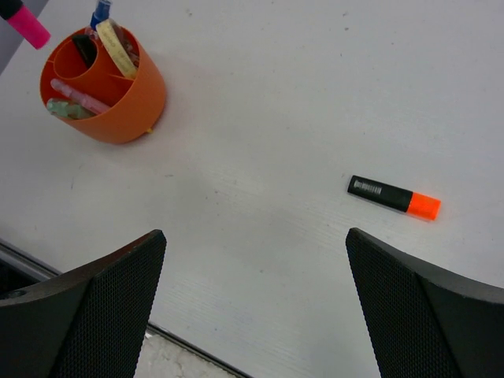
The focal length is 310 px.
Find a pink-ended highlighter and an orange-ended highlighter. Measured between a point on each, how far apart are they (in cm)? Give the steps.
Pink-ended highlighter: at (84, 100), depth ≈ 38.2 cm
Orange-ended highlighter: at (415, 204), depth ≈ 36.1 cm
Difference across the image ≈ 42.1 cm
Depth difference = 38.2 - 36.1 = 2.1 cm
Straight-line distance = √(difference across the image² + depth difference²) = √(42.1² + 2.1²) = 42.2 cm
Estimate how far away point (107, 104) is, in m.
0.42
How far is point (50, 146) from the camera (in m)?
0.50
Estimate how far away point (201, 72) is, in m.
0.49
